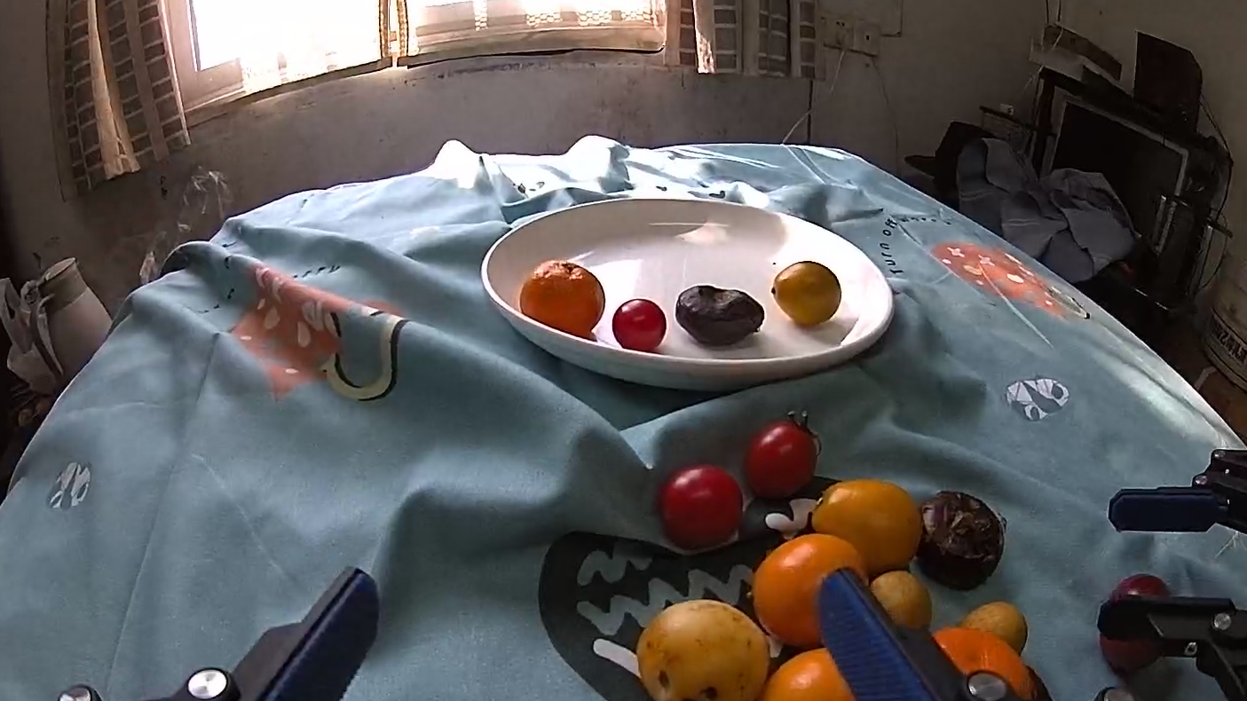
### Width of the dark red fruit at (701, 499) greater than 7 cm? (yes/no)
No

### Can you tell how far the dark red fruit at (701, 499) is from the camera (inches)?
Approx. 7.5 in

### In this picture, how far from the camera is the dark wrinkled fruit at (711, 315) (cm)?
Approx. 27.9 cm

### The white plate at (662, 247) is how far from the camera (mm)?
Approx. 404 mm

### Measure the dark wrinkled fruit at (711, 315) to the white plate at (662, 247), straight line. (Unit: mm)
Approx. 147 mm

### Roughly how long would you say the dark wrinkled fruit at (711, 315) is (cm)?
Approx. 4.7 cm

